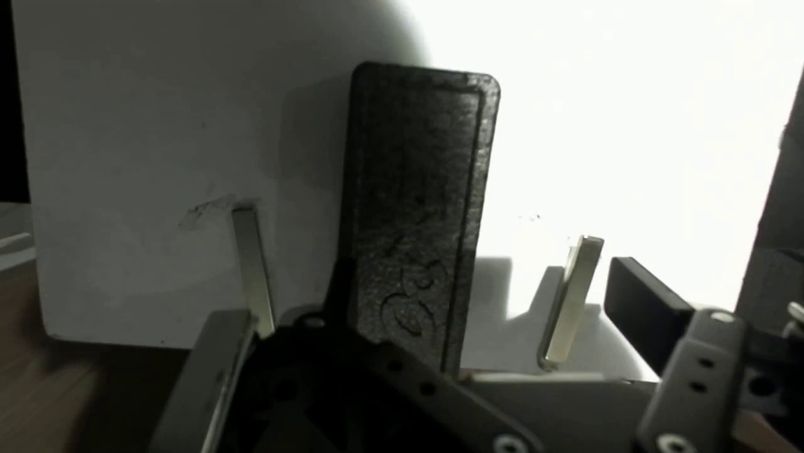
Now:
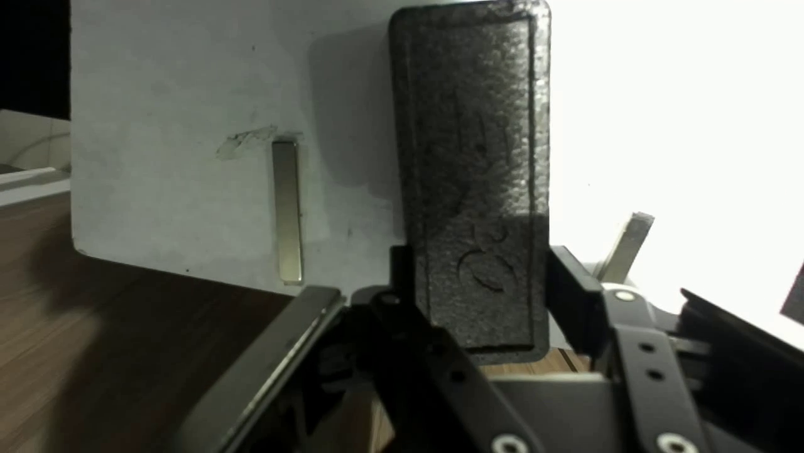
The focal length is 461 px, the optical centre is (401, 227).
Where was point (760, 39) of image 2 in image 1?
[675, 69]
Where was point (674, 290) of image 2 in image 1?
hidden
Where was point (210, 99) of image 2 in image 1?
[167, 175]
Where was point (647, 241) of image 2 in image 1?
[600, 265]
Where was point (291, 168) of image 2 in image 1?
[253, 233]
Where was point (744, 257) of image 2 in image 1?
[692, 270]
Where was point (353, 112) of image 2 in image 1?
[307, 174]
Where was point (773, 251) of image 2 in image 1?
[717, 261]
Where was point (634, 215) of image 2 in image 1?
[584, 239]
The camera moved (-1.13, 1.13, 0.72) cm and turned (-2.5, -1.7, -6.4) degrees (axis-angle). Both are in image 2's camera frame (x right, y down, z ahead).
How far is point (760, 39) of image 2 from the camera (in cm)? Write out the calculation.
In image 1: (675, 69)
Lens distortion: small
With the camera's turn undone = (675, 69) rotated by (2.5, 1.7, 6.4) degrees = (716, 77)
Disparity in x = 716 - 760 = -44 px
Pixels from centre = 716 - 401 = 315 px
Depth = (focal length * move right - pixels from centre * move ahead) / disparity = (461 * (-1.13) - 315 * 0.72) / (-44) = (-520.93 - 226.8) / (-44) = -747.73 / (-44) = 17.0 cm
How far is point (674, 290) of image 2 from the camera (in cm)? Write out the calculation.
In image 1: hidden, so can't triangulate
Depth ~ 18.7 cm
